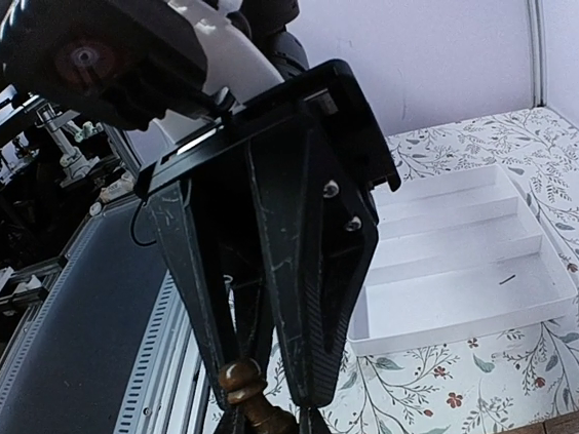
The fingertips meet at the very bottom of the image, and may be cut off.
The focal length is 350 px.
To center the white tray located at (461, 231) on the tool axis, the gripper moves 268 millimeters to the right and 82 millimeters down.
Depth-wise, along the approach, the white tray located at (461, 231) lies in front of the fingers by 337 millimeters.
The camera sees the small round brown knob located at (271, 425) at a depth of 83 millimeters.
